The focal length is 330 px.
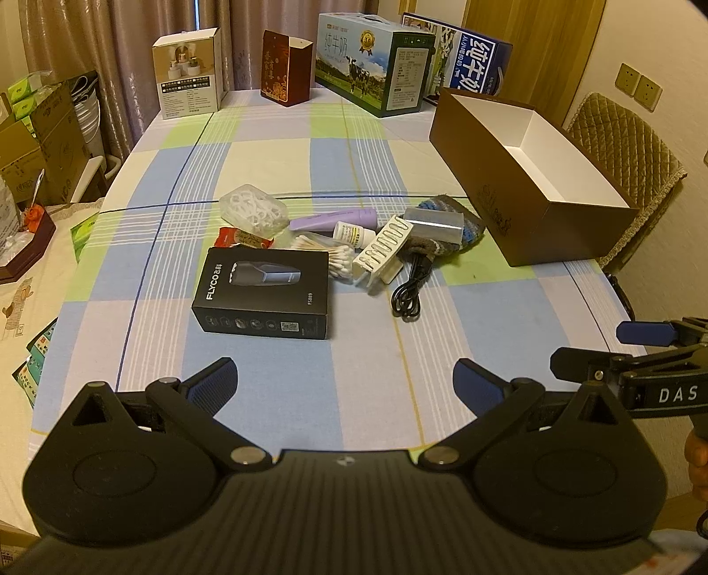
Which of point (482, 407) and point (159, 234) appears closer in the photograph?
point (482, 407)

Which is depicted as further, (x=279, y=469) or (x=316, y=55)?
(x=316, y=55)

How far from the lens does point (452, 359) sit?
12.49 inches

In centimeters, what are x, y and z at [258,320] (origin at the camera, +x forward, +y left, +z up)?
(29.3, 8.0, -3.6)

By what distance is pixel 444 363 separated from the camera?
1.029 ft

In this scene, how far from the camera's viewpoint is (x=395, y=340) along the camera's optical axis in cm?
32.7

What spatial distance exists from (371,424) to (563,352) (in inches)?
6.91

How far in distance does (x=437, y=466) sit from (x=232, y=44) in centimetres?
167.4

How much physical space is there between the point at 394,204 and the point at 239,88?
1347 mm

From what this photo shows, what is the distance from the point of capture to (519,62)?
2.287ft

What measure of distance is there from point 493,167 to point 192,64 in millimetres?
593

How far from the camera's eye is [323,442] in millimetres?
256

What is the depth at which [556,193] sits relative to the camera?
54.5cm

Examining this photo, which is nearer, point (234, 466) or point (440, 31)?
point (234, 466)

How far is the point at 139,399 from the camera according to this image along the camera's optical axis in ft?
0.270

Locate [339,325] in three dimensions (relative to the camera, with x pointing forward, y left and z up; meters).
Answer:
(0.332, 0.007, -0.044)

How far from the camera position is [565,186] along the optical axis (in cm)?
52.6

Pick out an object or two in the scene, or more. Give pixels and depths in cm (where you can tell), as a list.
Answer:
- white box (188, 73): 51.8 cm
- white slotted holder (384, 250): 34.7 cm
- empty brown box (531, 177)
- black shaver box (266, 293): 29.4 cm
- coiled black cable (412, 288)
- green milk carton (372, 62): 56.7 cm
